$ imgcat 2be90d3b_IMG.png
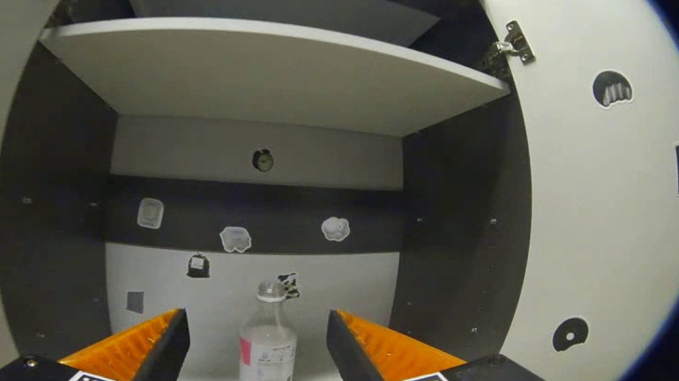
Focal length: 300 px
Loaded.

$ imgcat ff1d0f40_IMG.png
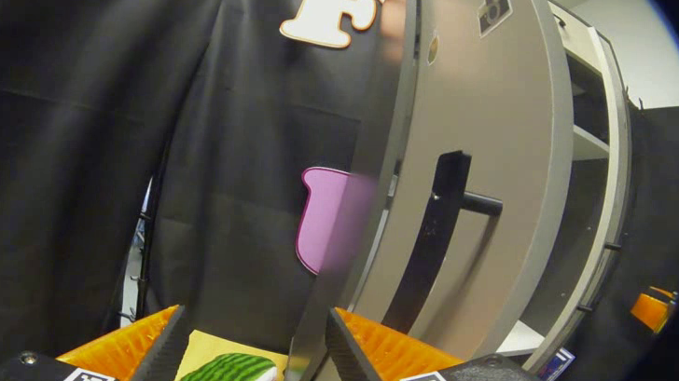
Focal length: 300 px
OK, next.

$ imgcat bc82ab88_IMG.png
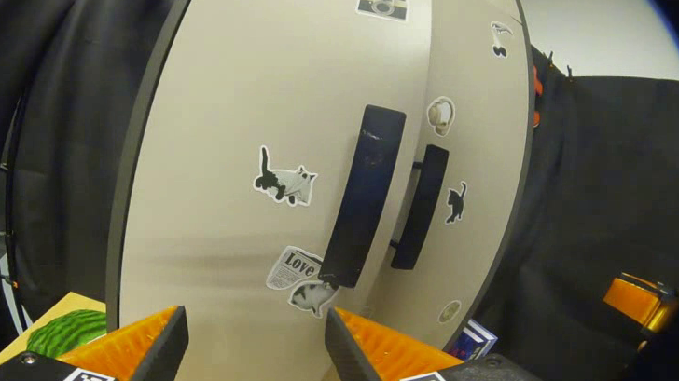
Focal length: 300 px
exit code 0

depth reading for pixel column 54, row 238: 45.8 centimeters.
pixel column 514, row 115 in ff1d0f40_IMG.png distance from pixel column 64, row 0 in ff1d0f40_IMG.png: 50.3 centimeters.
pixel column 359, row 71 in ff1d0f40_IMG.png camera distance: 66.3 centimeters.
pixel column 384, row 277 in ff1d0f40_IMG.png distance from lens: 29.0 centimeters.
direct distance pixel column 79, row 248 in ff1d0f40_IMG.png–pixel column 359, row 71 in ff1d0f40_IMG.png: 72.2 centimeters.
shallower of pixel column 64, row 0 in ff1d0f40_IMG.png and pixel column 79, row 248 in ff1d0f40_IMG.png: Pixel column 64, row 0 in ff1d0f40_IMG.png.
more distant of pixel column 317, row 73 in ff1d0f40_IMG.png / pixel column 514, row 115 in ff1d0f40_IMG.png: Pixel column 317, row 73 in ff1d0f40_IMG.png.
